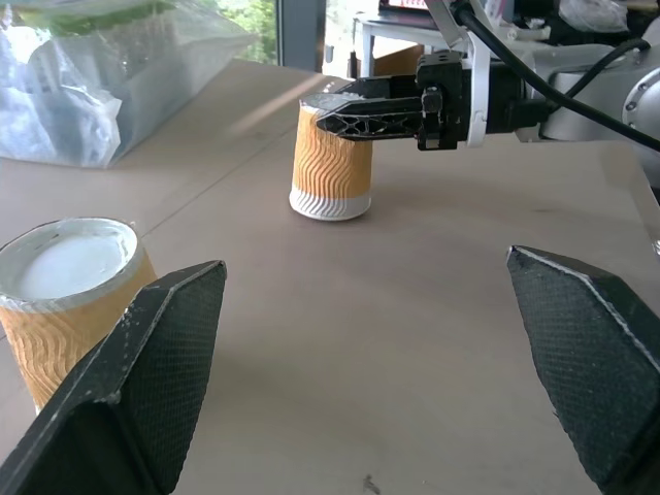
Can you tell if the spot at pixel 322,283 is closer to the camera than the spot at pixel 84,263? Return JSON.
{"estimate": false}
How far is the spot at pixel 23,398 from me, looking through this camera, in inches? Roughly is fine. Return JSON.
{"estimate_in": 8}
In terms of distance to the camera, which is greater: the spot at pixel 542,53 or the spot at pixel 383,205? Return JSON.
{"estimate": "spot at pixel 383,205"}
